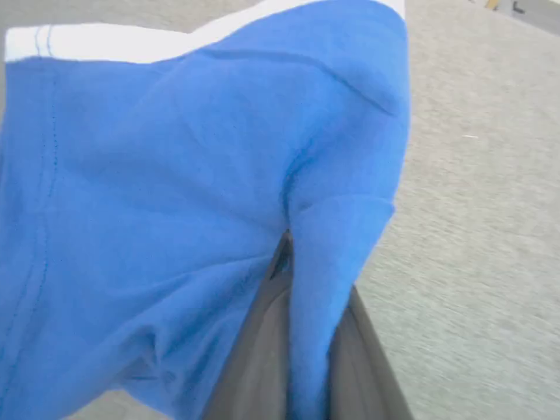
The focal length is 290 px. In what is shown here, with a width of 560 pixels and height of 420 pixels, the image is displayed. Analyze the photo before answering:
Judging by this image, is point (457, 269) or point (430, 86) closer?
point (457, 269)

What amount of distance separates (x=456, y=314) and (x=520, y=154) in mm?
103

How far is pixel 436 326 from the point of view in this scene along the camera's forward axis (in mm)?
130

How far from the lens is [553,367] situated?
0.120 m

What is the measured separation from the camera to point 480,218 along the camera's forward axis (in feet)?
0.474

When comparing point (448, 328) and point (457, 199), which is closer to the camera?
point (448, 328)

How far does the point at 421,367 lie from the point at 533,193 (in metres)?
0.112

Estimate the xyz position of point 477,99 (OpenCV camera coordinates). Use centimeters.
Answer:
(12.4, -7.0, 17.3)

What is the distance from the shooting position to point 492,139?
161 mm

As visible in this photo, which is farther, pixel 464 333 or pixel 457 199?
pixel 457 199

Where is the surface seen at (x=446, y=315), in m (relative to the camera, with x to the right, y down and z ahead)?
(0.078, 0.050, 0.130)

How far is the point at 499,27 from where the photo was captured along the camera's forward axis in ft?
0.662

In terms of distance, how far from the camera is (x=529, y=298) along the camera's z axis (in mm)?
130

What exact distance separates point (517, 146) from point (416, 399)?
0.149 m

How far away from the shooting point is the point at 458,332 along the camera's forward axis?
128 mm

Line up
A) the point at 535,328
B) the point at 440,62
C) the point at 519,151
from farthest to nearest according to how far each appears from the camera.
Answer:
the point at 440,62
the point at 519,151
the point at 535,328

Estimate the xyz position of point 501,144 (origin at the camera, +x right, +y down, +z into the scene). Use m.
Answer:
(0.130, -0.039, 0.160)

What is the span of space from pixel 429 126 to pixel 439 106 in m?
0.018

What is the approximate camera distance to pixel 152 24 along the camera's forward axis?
0.666 feet

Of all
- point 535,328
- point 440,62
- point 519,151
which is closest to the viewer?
point 535,328

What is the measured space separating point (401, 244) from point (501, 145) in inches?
3.52

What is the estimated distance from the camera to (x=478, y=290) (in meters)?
0.133

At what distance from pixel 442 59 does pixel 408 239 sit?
132 mm
